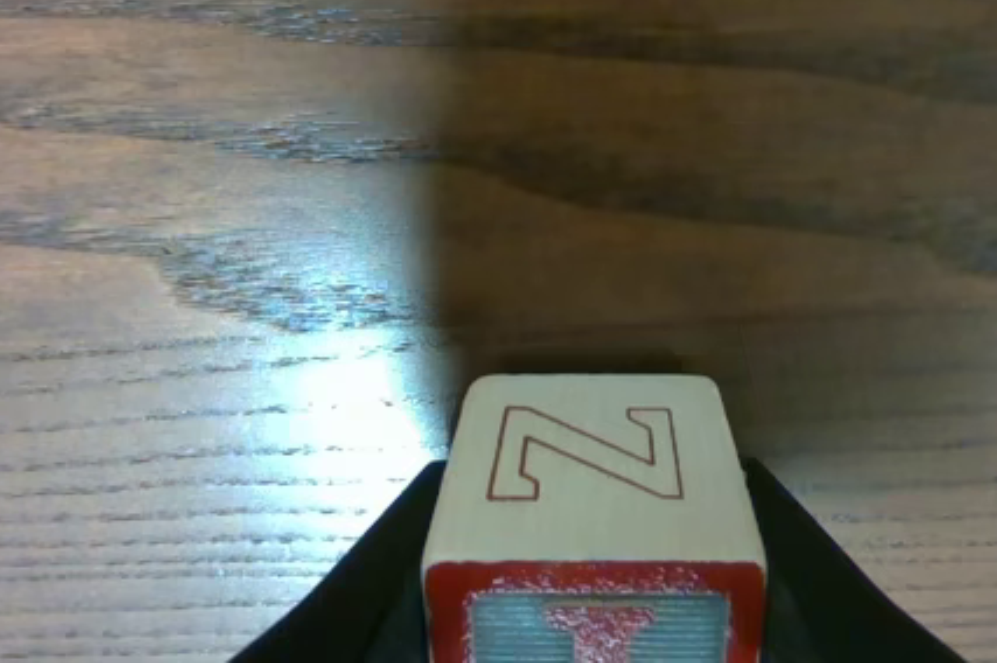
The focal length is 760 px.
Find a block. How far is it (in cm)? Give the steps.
Pixel: (596, 554)
Opposite edges: (435, 519), (753, 519)
Apparent span = 753 - 435 = 318 px
Real span ~ 3.0 cm
Depth = focal length * real span / apparent span = 760 * 3.0 / 318 = 7.2 cm
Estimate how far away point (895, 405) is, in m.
0.096
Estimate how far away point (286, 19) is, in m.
0.082
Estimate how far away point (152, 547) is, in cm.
10.5
